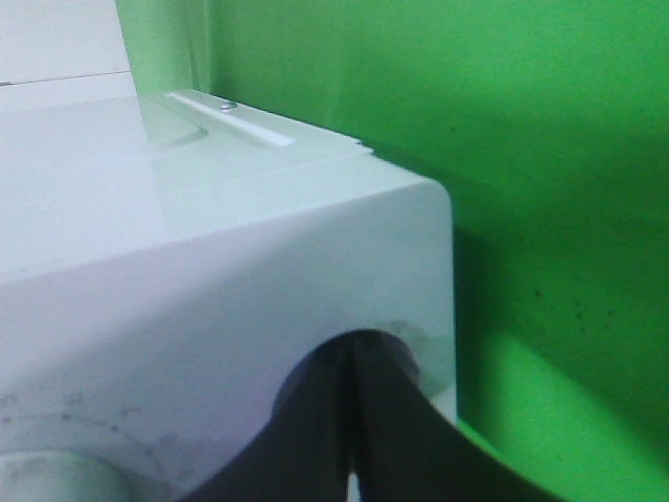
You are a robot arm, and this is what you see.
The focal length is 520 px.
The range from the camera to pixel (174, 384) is 9.2 centimetres.
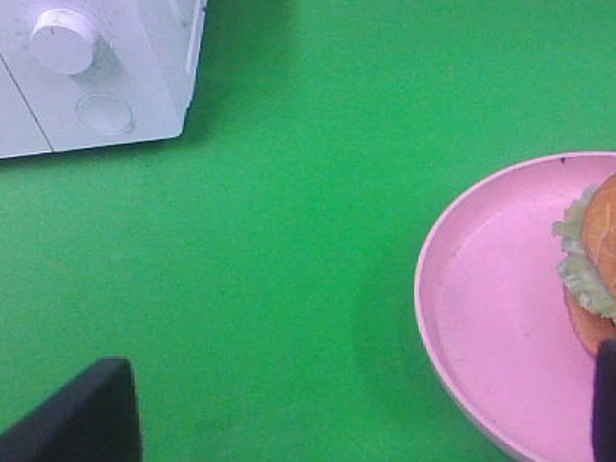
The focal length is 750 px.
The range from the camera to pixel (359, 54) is 57.7 centimetres.
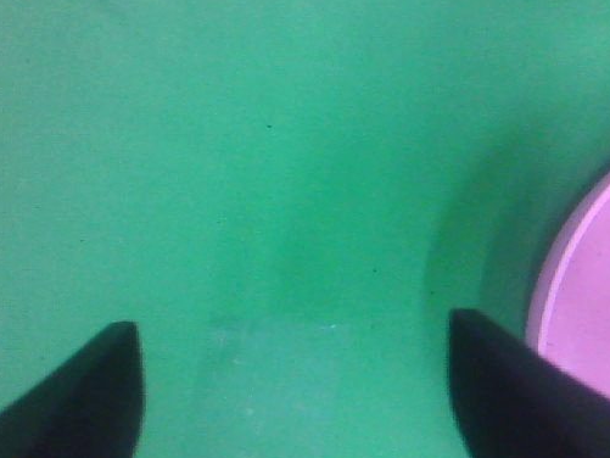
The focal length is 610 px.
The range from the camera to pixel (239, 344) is 24.7 centimetres.
